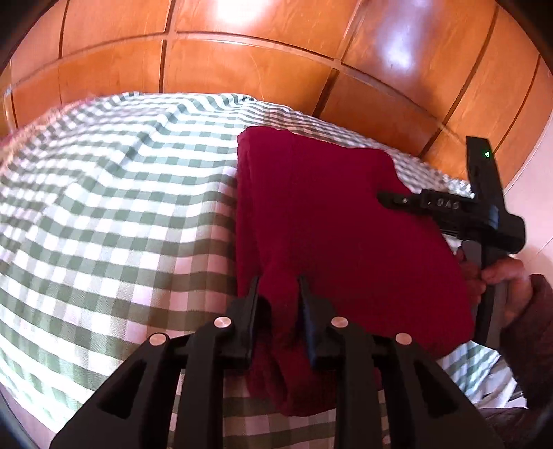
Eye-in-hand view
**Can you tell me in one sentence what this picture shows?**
A dark red cloth lies on a green-and-white checked cover, with black gripper jaws at the bottom and a hand holding another black gripper on the right.

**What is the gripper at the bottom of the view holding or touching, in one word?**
Cloth

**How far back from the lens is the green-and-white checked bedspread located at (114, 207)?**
159mm.

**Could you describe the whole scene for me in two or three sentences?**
A dark red piece of fabric is spread over a green-and-white checked cover, with a shiny orange-brown panelled surface behind it. Black gripper jaws reach in from the bottom of the view. On the right, a person's hand holds another black gripper device by its handle.

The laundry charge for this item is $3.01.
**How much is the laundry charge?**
It's $3.01.

